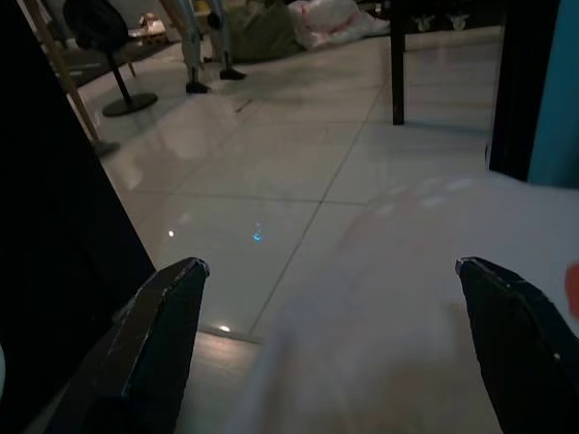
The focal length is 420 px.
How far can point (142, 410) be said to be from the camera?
70 mm

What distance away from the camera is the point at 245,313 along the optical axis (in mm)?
954

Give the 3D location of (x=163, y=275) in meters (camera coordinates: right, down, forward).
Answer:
(-0.029, 0.014, 0.099)

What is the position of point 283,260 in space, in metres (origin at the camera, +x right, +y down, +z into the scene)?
(-0.013, 0.115, 1.102)

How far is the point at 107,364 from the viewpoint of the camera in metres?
0.070

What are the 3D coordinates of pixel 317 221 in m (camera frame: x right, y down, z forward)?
(0.086, 0.014, 1.246)

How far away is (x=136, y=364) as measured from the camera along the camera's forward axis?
0.232ft

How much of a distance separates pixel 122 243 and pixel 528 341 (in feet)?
3.208

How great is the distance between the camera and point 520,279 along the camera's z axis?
0.289ft

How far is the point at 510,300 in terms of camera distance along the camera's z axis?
0.274 ft

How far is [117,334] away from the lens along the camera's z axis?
0.247ft

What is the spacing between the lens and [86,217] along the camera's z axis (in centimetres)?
89.1

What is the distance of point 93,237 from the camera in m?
0.905
